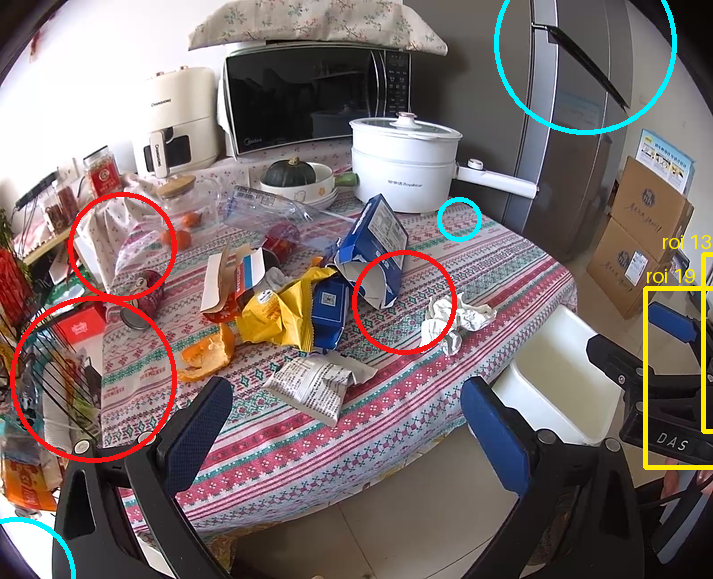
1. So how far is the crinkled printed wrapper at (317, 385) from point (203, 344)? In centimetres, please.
About 14.6 centimetres.
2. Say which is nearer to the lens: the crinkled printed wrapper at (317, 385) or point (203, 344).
The crinkled printed wrapper at (317, 385) is closer to the camera.
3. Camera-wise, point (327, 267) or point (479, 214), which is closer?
Should be point (327, 267).
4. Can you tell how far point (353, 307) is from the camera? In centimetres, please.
34.9 centimetres from the camera.
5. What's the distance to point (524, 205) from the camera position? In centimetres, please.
55.3 centimetres or so.
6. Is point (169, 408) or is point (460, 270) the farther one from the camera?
Point (460, 270) is more distant.
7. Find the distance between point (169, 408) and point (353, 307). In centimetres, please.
I get 25.7 centimetres.
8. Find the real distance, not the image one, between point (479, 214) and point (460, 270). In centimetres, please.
Estimated: 24.7 centimetres.
